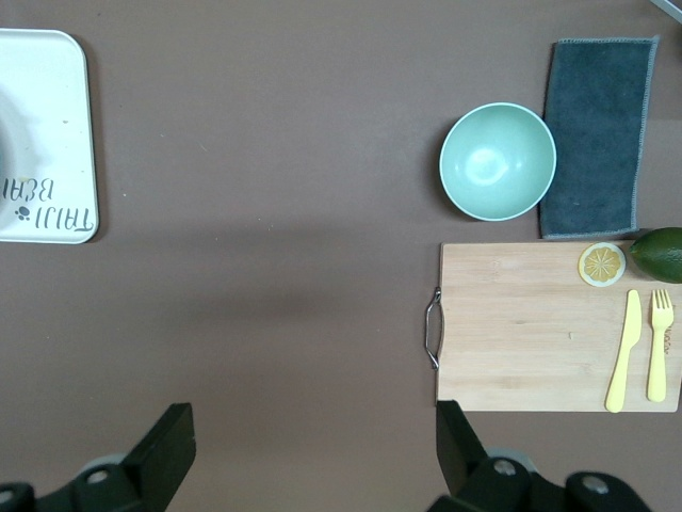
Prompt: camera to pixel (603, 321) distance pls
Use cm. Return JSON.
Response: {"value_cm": 54.1}

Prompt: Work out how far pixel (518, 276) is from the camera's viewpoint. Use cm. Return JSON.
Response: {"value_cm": 53.5}

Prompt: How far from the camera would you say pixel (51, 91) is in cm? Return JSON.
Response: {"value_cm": 52.4}

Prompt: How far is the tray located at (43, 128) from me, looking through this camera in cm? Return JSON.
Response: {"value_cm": 53.3}

